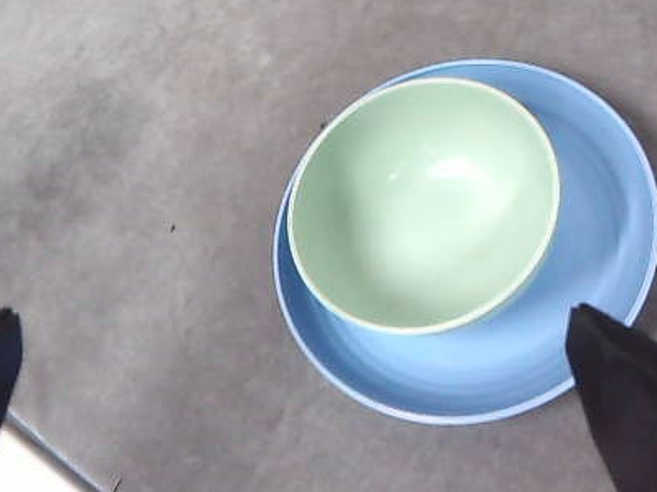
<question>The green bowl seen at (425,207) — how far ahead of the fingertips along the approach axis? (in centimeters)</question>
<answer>It's 27.3 centimeters.</answer>
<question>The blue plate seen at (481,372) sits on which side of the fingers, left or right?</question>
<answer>Right for the blue plate seen at (481,372).</answer>
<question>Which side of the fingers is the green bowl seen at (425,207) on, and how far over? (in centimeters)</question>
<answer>7.3 centimeters right.</answer>
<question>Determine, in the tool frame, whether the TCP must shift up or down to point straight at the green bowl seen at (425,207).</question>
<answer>For pointing at the green bowl seen at (425,207), the required vertical shift in the tool frame is down.</answer>
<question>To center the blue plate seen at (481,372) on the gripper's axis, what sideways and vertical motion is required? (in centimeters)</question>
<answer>The gripper should go 9.0 centimeters right and 15.8 centimeters down.</answer>
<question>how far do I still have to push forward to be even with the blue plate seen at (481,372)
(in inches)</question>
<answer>It's 7.6 inches.</answer>
